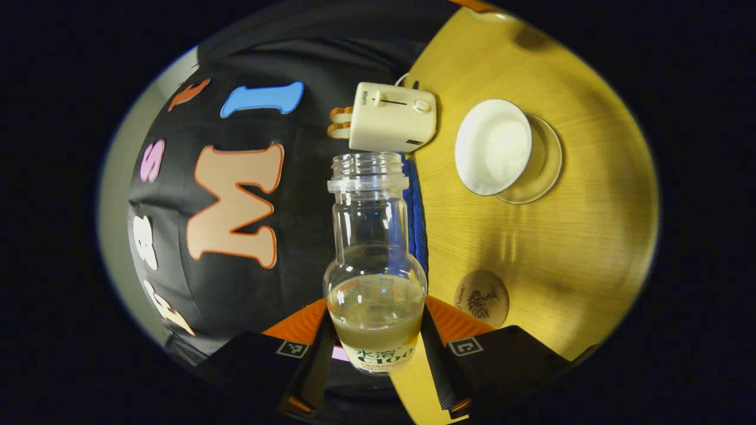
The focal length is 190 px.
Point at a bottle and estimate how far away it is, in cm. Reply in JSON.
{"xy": [374, 279], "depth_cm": 9.0}
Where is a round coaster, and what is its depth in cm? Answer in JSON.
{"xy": [536, 180], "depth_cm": 12.3}
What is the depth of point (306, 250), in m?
0.477
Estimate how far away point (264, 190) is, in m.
0.438
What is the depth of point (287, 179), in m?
0.455
